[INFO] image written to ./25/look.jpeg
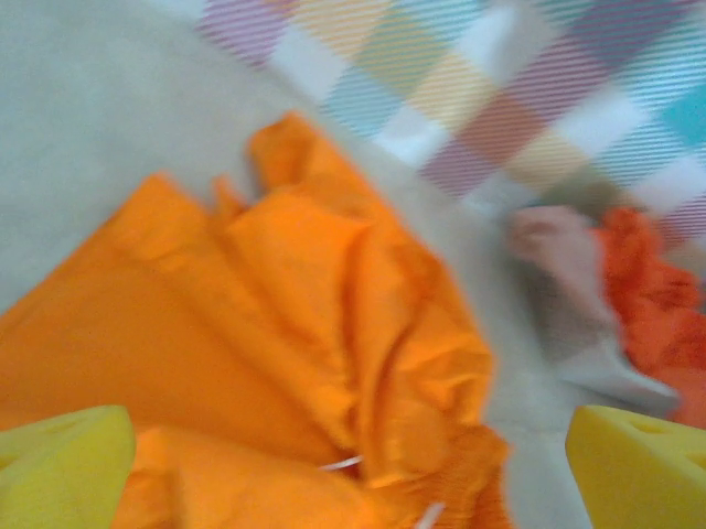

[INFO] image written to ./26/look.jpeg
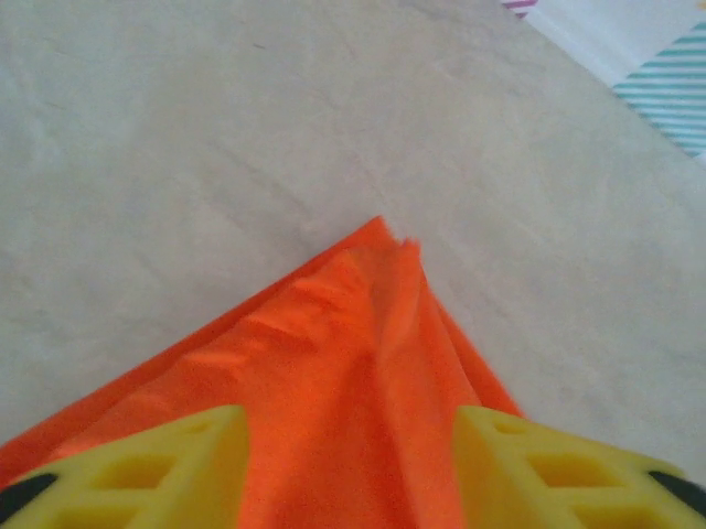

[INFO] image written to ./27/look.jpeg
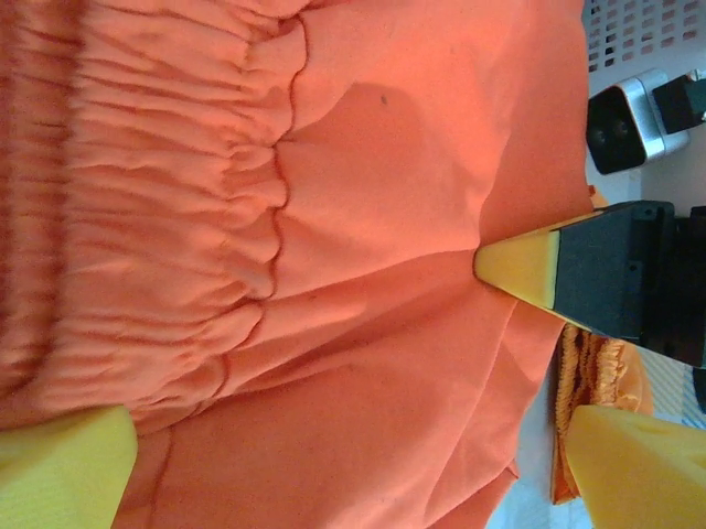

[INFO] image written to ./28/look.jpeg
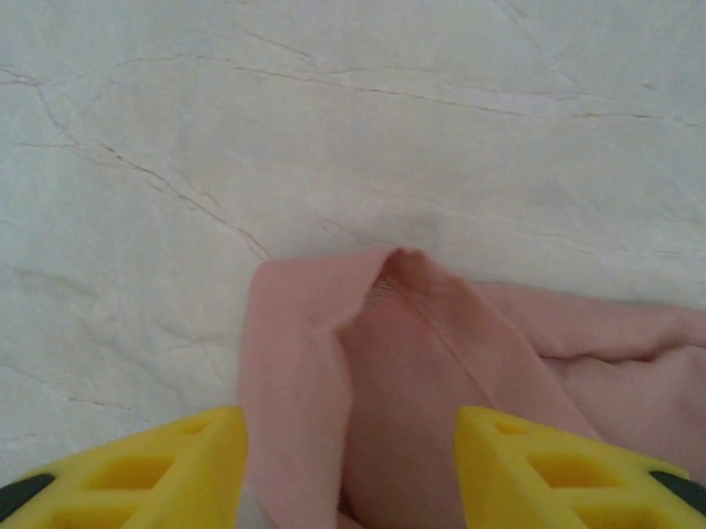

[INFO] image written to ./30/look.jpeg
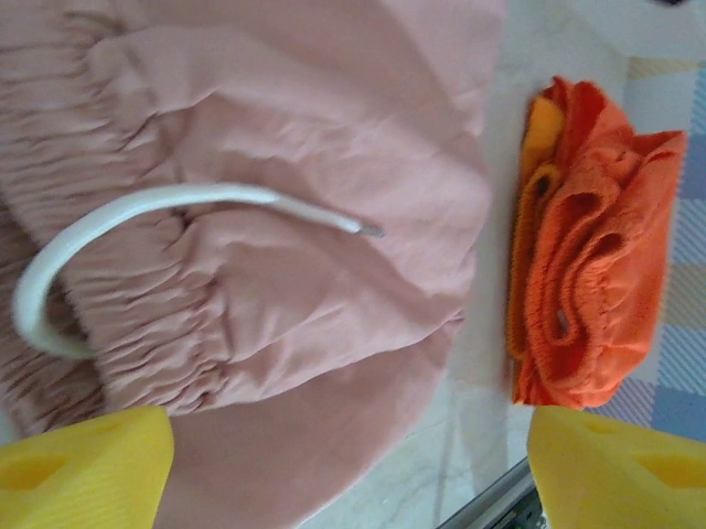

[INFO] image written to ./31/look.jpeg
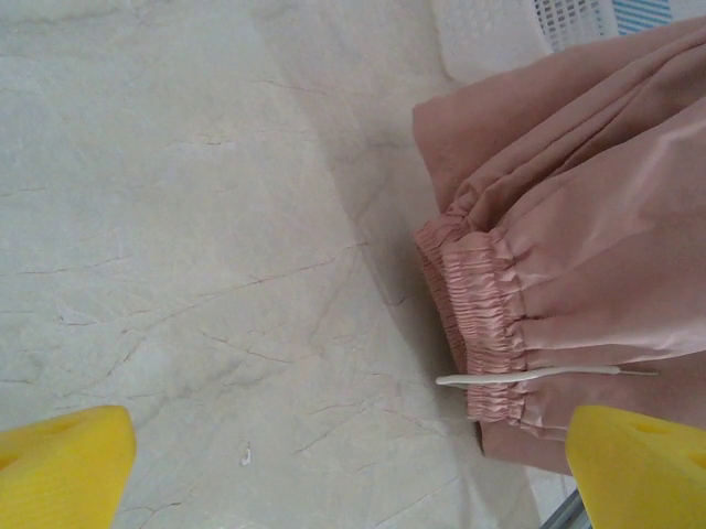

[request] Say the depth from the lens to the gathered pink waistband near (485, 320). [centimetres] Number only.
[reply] 26.0
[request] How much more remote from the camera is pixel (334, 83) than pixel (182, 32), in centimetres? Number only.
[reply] 8.2
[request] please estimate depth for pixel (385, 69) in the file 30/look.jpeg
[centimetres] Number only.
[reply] 19.2
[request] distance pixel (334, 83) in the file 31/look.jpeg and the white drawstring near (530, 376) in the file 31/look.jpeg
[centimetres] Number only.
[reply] 24.1
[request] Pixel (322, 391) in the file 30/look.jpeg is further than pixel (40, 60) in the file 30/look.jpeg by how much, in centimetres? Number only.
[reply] 6.7
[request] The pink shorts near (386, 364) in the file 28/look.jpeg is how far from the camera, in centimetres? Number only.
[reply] 14.2
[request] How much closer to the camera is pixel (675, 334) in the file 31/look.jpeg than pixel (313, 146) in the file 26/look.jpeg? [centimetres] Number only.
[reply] 6.5
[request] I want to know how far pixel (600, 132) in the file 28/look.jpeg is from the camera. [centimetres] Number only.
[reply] 13.3
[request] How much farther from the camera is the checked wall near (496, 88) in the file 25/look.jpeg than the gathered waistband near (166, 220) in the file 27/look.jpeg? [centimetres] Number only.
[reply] 46.0
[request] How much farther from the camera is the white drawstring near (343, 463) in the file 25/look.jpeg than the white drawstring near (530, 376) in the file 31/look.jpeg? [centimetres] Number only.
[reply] 6.9
